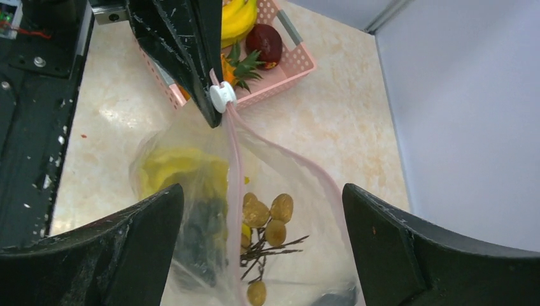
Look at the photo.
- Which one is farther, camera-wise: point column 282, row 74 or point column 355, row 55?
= point column 355, row 55
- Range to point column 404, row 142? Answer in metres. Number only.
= 0.733
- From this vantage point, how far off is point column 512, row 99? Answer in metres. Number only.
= 0.533
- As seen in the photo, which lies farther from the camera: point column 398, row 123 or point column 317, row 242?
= point column 398, row 123
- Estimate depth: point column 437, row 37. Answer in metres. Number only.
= 0.687
